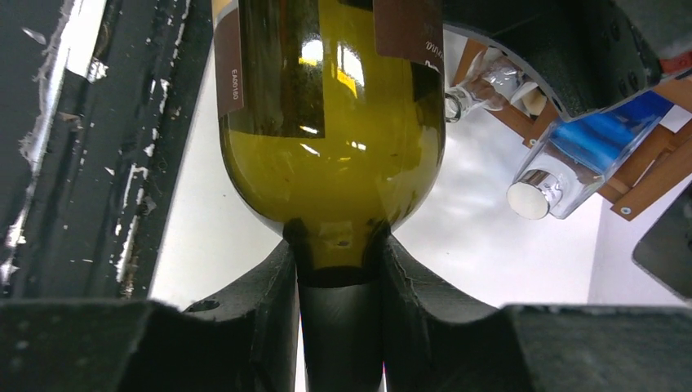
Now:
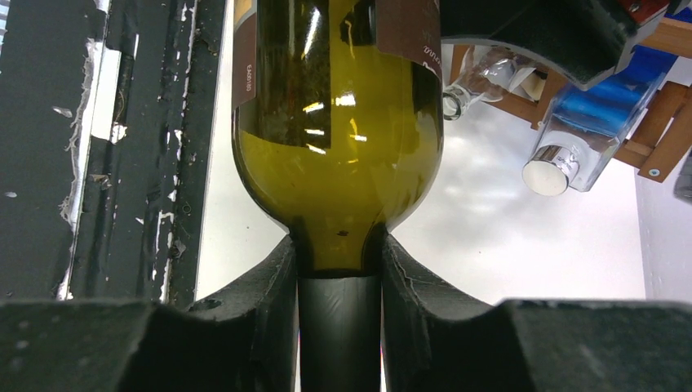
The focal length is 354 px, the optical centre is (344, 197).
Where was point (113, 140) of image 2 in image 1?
[91, 79]
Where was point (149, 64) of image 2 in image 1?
[142, 1]
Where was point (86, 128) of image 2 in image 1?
[61, 60]
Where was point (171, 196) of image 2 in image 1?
[148, 150]
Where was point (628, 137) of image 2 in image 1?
[612, 175]
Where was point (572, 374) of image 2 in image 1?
on the gripper
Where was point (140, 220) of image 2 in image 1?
[110, 171]
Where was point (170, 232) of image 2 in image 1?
[142, 188]
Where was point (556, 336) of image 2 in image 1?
on the gripper
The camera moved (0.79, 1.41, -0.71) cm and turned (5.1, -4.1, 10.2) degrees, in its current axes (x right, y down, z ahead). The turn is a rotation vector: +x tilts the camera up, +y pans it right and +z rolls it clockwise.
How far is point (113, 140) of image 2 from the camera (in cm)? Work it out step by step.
In image 1: (91, 79)
Lens distortion: small
Corrected for the turn = (91, 79) rotated by (-5.1, 4.1, -10.2) degrees = (119, 159)
Parallax in y = 159 - 140 = 19 px
Pixels from centre = 159 - 197 = -38 px
Depth = (focal length * move down - pixels from centre * move ahead) / parallax = (354 * 1.41 - (-38) * (-0.71)) / 19 = (499.14 - 26.98) / 19 = 472.16 / 19 = 24.9 cm
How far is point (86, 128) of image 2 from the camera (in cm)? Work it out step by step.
In image 1: (61, 60)
Lens distortion: small
Corrected for the turn = (61, 60) rotated by (-5.1, 4.1, -10.2) degrees = (91, 147)
Parallax in y = 147 - 128 = 19 px
Pixels from centre = 147 - 197 = -50 px
Depth = (focal length * move down - pixels from centre * move ahead) / parallax = (354 * 1.41 - (-50) * (-0.71)) / 19 = (499.14 - 35.5) / 19 = 463.64 / 19 = 24.4 cm
